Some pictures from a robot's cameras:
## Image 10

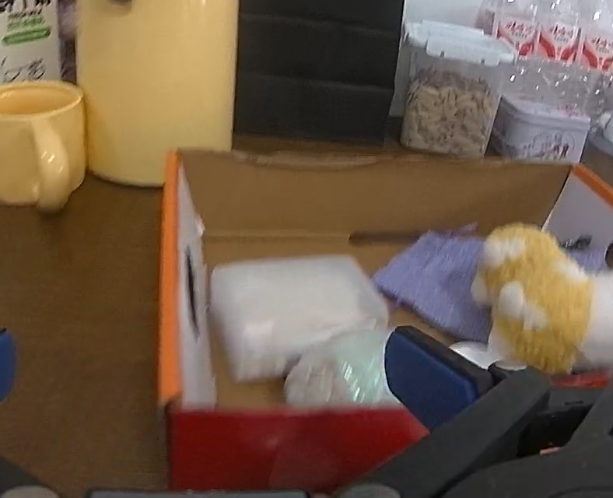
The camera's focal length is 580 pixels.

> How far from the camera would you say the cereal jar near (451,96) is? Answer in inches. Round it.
23
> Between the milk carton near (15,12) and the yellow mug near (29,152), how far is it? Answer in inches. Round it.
7
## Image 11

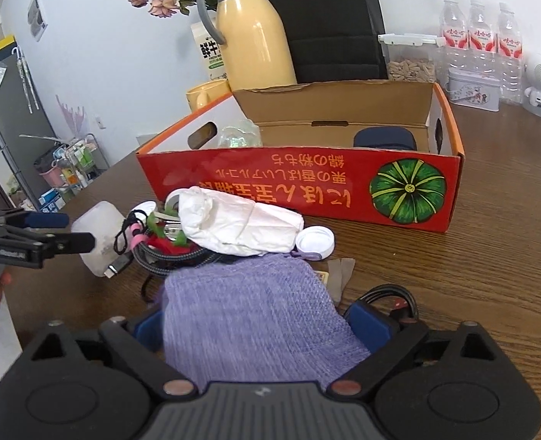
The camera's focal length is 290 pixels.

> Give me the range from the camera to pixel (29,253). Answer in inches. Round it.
6
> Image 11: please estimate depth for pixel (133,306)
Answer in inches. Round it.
9
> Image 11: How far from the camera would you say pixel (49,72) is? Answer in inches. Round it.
57
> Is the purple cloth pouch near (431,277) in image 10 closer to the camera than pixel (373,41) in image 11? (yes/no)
yes
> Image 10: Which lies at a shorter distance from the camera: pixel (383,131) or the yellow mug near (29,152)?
yellow mug near (29,152)
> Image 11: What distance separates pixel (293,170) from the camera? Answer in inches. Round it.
9
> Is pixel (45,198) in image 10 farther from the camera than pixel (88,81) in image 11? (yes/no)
no
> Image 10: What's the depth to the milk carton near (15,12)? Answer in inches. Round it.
18
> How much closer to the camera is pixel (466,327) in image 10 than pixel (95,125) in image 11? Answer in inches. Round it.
46
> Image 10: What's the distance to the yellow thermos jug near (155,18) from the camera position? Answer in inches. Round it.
16
